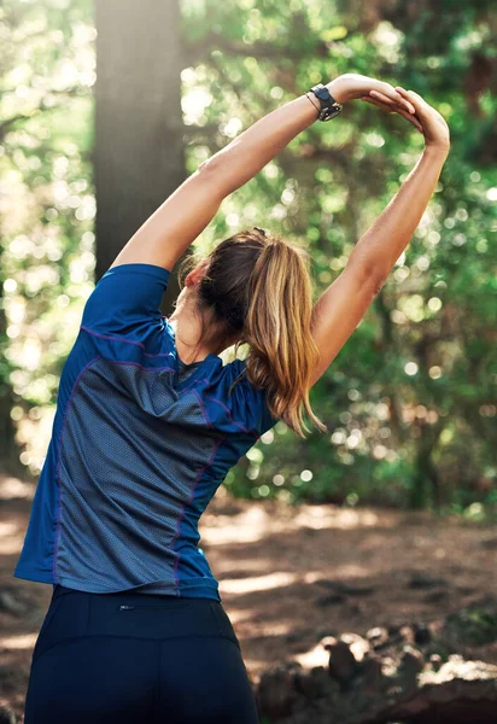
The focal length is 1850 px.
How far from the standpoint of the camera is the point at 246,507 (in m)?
22.8

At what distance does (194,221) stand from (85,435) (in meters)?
0.54

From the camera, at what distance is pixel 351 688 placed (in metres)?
8.46

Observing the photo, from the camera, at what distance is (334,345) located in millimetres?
4468

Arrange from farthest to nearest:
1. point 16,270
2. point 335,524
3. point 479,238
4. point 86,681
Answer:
point 16,270, point 335,524, point 479,238, point 86,681

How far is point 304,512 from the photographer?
22.5 metres

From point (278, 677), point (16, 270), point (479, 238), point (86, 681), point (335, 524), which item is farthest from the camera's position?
point (16, 270)

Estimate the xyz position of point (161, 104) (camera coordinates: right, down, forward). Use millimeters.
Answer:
(-451, -1327, 9523)

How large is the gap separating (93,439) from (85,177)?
57.7 feet

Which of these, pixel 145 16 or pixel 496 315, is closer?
pixel 145 16

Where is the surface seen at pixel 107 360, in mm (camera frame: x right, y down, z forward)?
(-296, -4, 3894)

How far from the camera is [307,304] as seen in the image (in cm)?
415

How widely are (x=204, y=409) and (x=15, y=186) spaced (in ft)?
87.0

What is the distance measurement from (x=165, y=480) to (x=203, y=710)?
532 mm

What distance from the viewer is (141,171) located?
30.5 feet

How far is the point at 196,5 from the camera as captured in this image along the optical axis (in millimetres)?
17312

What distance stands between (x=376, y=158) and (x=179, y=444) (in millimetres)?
17246

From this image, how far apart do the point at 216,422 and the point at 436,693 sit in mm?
4254

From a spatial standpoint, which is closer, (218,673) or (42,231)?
(218,673)

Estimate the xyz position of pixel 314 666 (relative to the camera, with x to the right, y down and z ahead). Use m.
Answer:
(0.32, 1.49, 9.03)

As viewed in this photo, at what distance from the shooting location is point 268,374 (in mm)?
4143

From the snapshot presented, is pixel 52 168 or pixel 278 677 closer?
pixel 278 677

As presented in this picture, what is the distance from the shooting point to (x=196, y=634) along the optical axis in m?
3.82
